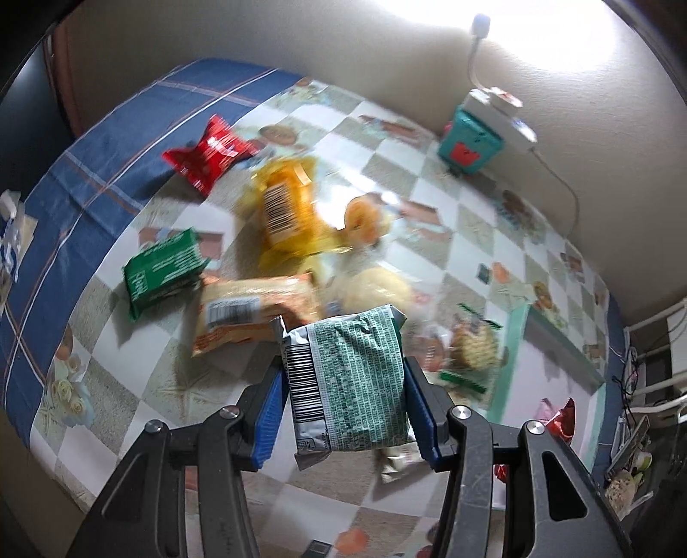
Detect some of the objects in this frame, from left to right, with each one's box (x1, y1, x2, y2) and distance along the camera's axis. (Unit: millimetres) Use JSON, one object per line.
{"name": "red candy wrapper", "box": [162, 114, 258, 197], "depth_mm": 207}
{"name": "orange snack packet", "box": [192, 273, 321, 356], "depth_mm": 161}
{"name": "yellow snack packet", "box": [253, 157, 340, 269], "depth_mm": 197}
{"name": "silver snack packet", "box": [374, 427, 429, 484], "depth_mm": 169}
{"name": "teal box", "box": [438, 106, 504, 174], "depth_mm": 299}
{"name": "white power strip", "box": [461, 88, 537, 154], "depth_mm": 245}

